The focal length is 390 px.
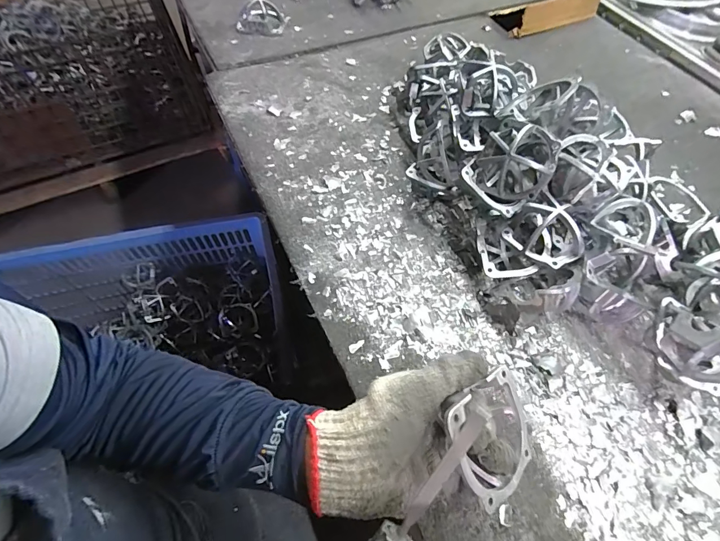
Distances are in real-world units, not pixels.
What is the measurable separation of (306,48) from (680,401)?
0.781 metres

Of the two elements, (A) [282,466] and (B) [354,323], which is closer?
(A) [282,466]

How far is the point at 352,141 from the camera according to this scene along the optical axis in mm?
601

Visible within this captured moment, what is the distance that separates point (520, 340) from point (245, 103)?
0.551m

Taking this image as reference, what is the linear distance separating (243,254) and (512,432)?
0.917m

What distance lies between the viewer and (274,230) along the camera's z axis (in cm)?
50.4

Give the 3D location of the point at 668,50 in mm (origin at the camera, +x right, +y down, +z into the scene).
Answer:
(614, -437, 751)

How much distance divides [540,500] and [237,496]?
11.42 inches

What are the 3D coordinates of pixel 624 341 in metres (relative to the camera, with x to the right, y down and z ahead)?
(0.293, 0.079, 0.409)

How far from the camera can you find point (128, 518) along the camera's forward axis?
0.326 m

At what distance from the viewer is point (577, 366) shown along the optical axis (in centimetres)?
39.4

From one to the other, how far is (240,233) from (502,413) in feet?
2.774

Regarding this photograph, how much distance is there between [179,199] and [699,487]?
66.10 inches

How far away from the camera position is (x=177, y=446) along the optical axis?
0.985ft

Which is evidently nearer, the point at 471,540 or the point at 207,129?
the point at 471,540

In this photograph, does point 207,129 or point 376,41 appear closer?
point 376,41

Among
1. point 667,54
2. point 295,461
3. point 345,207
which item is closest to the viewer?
point 295,461

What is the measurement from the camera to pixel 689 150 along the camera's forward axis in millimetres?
588

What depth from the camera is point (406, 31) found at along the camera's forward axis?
30.42 inches

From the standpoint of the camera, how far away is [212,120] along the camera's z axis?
168.4 cm

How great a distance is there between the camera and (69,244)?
93.1 centimetres

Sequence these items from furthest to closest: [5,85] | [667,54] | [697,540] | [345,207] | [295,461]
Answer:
[5,85]
[667,54]
[345,207]
[697,540]
[295,461]

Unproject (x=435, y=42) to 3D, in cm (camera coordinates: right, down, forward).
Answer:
(12.6, -37.6, 65.1)
